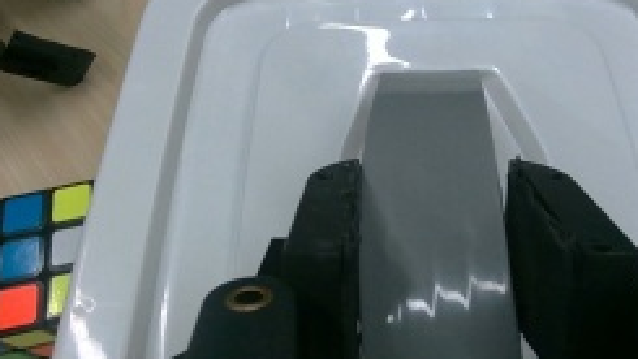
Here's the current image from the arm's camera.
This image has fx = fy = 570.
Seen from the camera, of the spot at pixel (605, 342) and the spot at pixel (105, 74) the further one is the spot at pixel (105, 74).
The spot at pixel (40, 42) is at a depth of 0.30 m.
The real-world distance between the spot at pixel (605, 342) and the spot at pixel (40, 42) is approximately 0.31 m.
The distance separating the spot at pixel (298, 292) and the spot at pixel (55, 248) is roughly 0.18 m.
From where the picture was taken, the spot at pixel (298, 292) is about 0.08 m away.
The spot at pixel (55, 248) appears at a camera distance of 0.22 m.
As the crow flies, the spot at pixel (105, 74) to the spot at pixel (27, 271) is 0.15 m.
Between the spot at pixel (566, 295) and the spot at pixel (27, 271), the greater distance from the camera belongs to the spot at pixel (27, 271).
